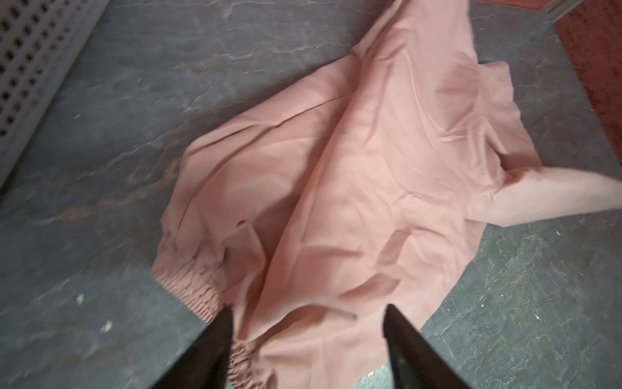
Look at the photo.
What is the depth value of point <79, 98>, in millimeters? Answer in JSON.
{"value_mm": 206}
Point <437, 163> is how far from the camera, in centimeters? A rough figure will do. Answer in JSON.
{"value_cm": 23}
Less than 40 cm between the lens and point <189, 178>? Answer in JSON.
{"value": true}
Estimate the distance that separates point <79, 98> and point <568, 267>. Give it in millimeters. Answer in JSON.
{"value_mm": 655}
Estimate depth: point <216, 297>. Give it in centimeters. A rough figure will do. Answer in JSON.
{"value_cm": 17}
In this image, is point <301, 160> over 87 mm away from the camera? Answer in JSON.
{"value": true}
